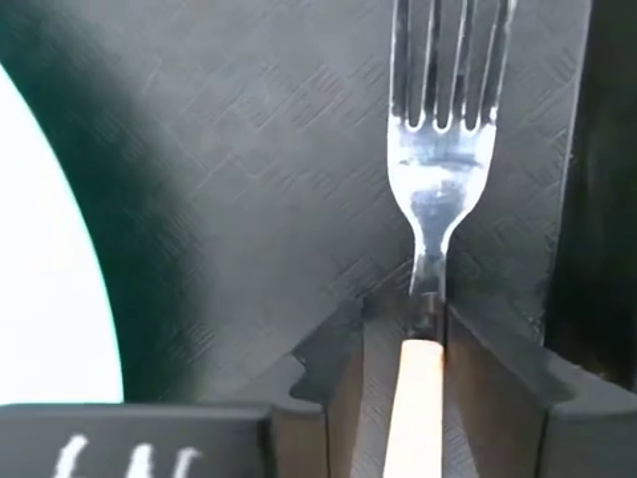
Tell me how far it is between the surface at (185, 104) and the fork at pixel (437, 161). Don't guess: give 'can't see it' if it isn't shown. 6.5 centimetres.
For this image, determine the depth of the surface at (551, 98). 9.4 centimetres.
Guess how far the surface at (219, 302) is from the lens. 12.4 centimetres.
